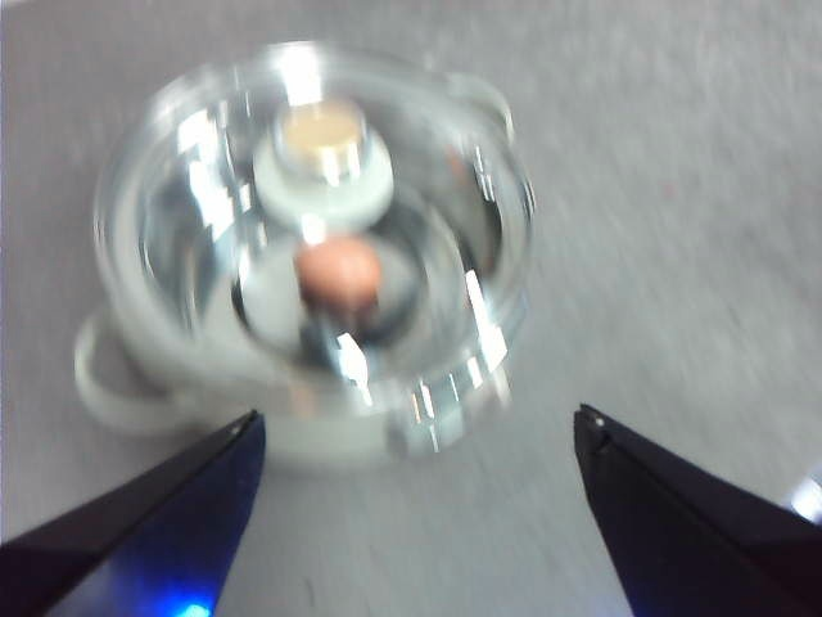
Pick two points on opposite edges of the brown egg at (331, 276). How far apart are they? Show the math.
Actual size ~ 5.7 cm
Edges: (301, 284), (381, 265)
Apparent size = sqrt((381 - 301)**2 + (284 - 265)**2) = 82 px
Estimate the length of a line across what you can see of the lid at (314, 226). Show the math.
Actual size ~ 23.5 cm
Edges: (98, 210), (528, 242)
Apparent size = sqrt((528 - 98)**2 + (242 - 210)**2) = 431 px
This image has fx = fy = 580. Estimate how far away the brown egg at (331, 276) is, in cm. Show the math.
Distance = focal length * actual size / apparent size = 580 * 5.7 / 82 = 40.3 cm
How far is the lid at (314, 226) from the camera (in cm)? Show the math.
Distance = focal length * actual size / apparent size = 580 * 23.5 / 431 = 31.6 cm
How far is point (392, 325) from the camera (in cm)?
43.4
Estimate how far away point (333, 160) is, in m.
0.28
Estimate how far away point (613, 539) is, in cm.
11.3
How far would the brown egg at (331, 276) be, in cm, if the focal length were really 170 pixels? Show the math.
Distance = focal length * actual size / apparent size = 170 * 5.7 / 82 = 11.8 cm
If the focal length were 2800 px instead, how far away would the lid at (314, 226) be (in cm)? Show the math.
Distance = focal length * actual size / apparent size = 2800 * 23.5 / 431 = 152.7 cm
